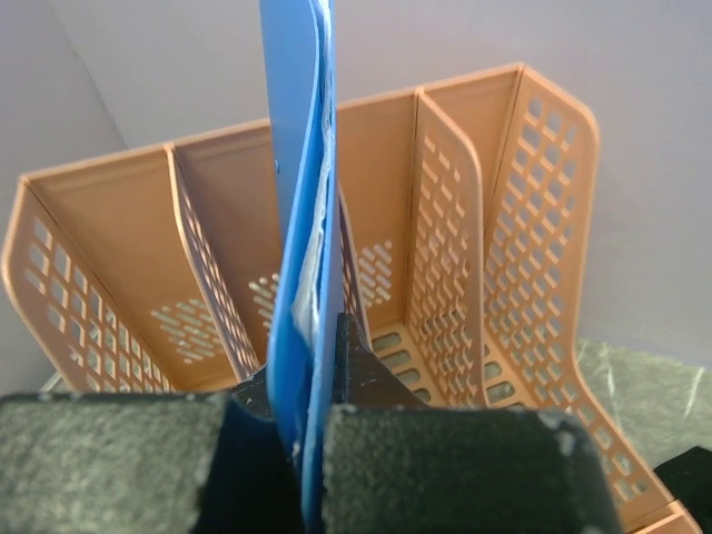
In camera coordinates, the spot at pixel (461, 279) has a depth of 31 cm.
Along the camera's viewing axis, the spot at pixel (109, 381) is 27 cm out.
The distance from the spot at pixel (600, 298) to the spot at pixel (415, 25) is 31 cm.
